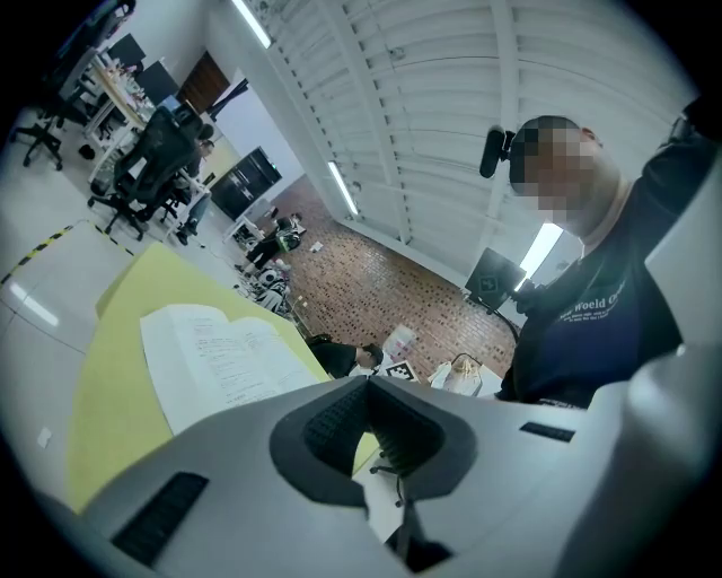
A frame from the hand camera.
Out of the spot at pixel (x=468, y=371) and the spot at pixel (x=473, y=253), the one further from the camera is the spot at pixel (x=473, y=253).
Out of the spot at pixel (x=292, y=313) and the spot at pixel (x=438, y=353), the one further from the camera is the spot at pixel (x=292, y=313).
Out of the spot at pixel (x=309, y=308) and the spot at pixel (x=434, y=382), the one further from the camera is the spot at pixel (x=309, y=308).
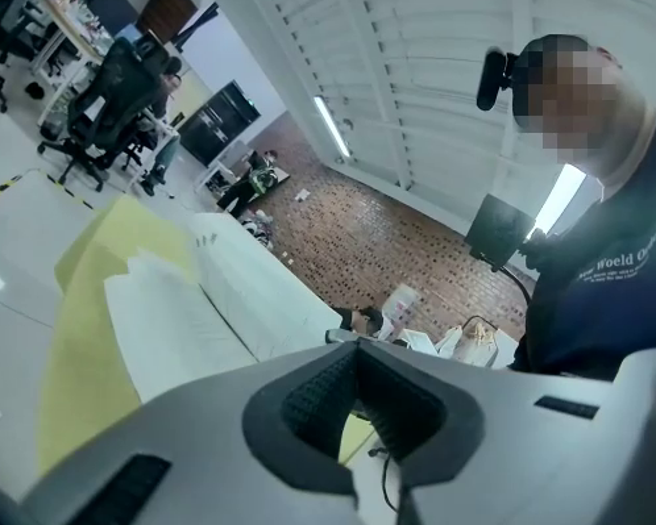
Out of the spot at pixel (x=501, y=194) and the spot at pixel (x=482, y=112), the one further from the camera is the spot at pixel (x=501, y=194).
Out of the spot at pixel (x=285, y=213) and the spot at pixel (x=505, y=357), the one further from the camera is the spot at pixel (x=285, y=213).
Out of the spot at pixel (x=373, y=220) and the spot at pixel (x=439, y=236), the one further from the camera is the spot at pixel (x=373, y=220).
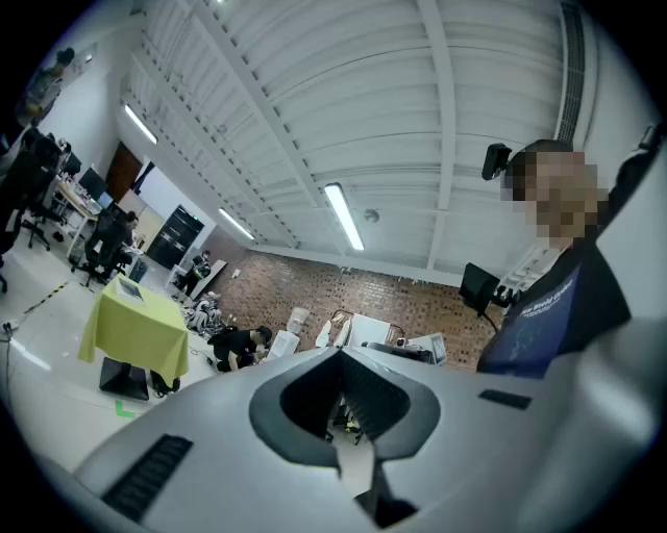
Out of the spot at pixel (x=428, y=236) and the spot at pixel (x=273, y=288), the one further from the camera is the spot at pixel (x=273, y=288).
Out of the spot at pixel (x=441, y=294) and the spot at pixel (x=347, y=242), the one further from the camera is the spot at pixel (x=347, y=242).
Out of the spot at pixel (x=319, y=270) and the spot at pixel (x=473, y=235), the one further from the camera is the spot at pixel (x=319, y=270).
